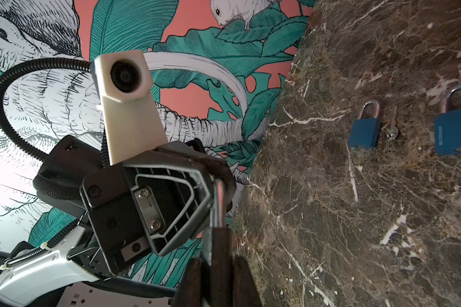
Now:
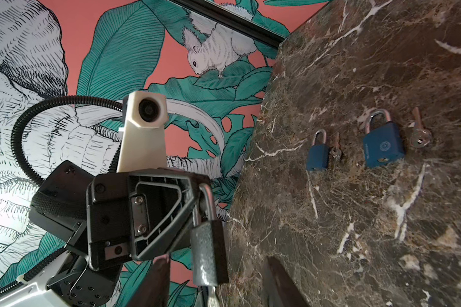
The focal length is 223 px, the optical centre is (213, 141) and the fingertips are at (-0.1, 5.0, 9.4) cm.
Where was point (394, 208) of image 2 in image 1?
out of view
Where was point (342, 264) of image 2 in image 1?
[386, 256]
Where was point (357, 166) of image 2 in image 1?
[419, 150]
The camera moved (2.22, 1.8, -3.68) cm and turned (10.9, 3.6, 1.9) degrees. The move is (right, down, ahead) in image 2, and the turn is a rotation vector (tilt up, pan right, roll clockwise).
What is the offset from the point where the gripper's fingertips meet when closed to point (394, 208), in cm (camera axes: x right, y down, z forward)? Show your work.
Same point in image 1: out of view, so can't triangulate
Estimated depth ≈ 21.9 cm
Right of the camera ≈ 17.8 cm
Down from the camera ≈ 6.1 cm
From the fingertips = (right, down, depth) − fingertips = (17.8, 6.1, 21.9) − (-0.1, 5.0, 9.4) = (17.9, 1.1, 12.5) cm
Between the fingers? no
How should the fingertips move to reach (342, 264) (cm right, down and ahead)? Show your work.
Same point in image 1: (386, 256)
Lens distortion: small
Corrected for the turn = (386, 256) rotated by (-10.9, -3.6, -1.9) degrees = (388, 302)
Shift in x = 388 − 342 = 46 px
Pixels from centre = 388 − 213 = 175 px
Depth = (focal length × move right − pixels from centre × move ahead) ÷ shift = (223 × 2.22 − 175 × (-3.68)) ÷ 46 = (495.06 − (-644)) ÷ 46 = 1139.06 ÷ 46 = 24.8 cm
Right of the camera ≈ 14.3 cm
Down from the camera ≈ 12.7 cm
From the fingertips = (right, down, depth) − fingertips = (14.3, 12.7, 24.8) − (-0.1, 5.0, 9.4) = (14.4, 7.7, 15.4) cm
Between the fingers? no
